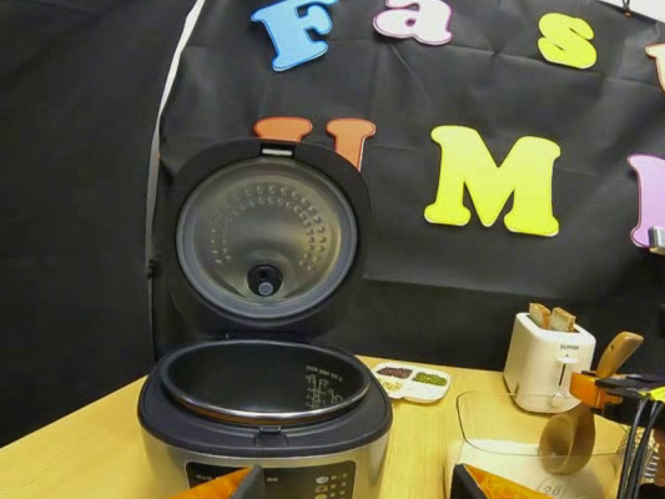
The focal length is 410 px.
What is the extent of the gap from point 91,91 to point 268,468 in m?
1.033

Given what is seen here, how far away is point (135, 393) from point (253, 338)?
0.278m

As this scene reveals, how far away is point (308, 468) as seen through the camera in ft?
0.807

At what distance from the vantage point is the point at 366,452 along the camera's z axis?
10.55 inches

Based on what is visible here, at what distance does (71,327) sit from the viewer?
2.741 ft

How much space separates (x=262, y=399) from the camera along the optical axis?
41.0cm

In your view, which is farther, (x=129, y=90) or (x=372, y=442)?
(x=129, y=90)

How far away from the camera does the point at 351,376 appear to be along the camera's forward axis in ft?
1.254

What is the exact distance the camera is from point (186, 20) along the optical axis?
1017mm

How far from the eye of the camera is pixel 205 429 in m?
0.254

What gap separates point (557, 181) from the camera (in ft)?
2.826

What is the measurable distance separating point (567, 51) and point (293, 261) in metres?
1.044

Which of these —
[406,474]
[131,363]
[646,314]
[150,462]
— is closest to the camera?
[150,462]

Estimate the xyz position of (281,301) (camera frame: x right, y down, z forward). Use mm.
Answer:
(-59, 66, 449)

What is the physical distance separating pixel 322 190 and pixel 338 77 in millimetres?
746

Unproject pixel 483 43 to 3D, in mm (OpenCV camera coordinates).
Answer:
(391, -670, 913)

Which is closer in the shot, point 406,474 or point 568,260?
point 406,474

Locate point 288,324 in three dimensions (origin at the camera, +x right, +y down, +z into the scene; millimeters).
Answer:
(-51, 96, 444)

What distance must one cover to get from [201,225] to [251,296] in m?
0.108

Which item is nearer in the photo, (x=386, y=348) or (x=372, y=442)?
(x=372, y=442)

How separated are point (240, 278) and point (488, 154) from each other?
736 mm

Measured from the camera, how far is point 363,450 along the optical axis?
26.7 centimetres

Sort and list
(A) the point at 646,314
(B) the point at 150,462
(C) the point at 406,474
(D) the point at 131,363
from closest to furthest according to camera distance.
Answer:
(B) the point at 150,462 < (C) the point at 406,474 < (A) the point at 646,314 < (D) the point at 131,363
